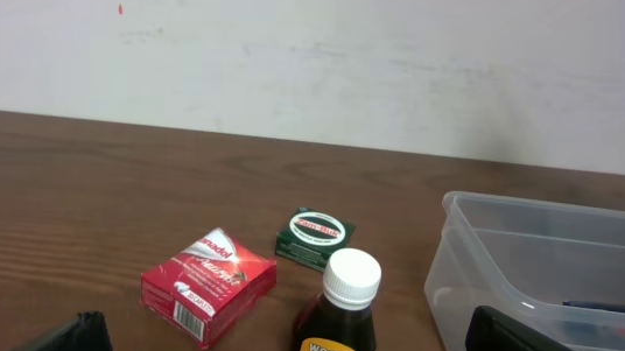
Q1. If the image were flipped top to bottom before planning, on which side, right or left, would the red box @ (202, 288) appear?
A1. Left

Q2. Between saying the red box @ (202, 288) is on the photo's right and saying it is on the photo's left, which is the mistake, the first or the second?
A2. The first

